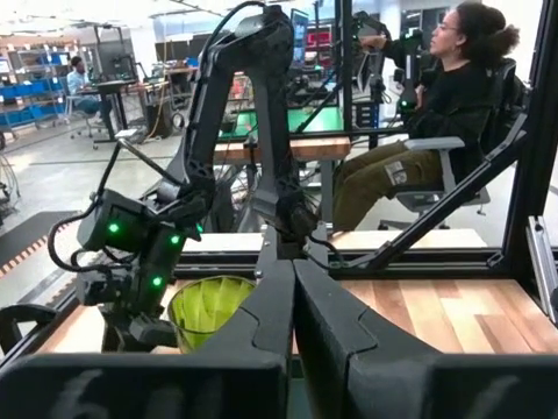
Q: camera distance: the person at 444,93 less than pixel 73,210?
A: Yes.
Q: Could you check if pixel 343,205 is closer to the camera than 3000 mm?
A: Yes.
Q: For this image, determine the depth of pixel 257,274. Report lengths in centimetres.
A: 64.2 cm.
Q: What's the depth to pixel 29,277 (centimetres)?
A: 229.4 cm.
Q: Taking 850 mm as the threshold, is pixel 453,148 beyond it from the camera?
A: Yes.
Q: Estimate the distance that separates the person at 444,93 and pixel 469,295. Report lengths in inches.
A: 51.7 in.
